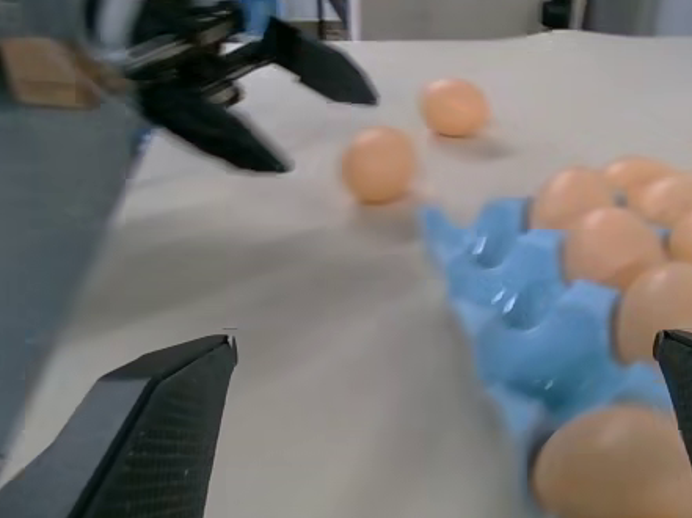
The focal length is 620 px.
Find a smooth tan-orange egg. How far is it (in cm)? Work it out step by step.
Position in the image: (609, 248)
Opposite edges: (564, 248), (662, 248)
Apparent span = 662 - 564 = 98 px
Physical span ~ 3.8 cm
Depth = focal length * physical span / apparent span = 620 * 3.8 / 98 = 24.0 cm
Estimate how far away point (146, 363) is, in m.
0.080
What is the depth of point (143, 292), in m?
0.287
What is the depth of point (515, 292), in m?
0.259
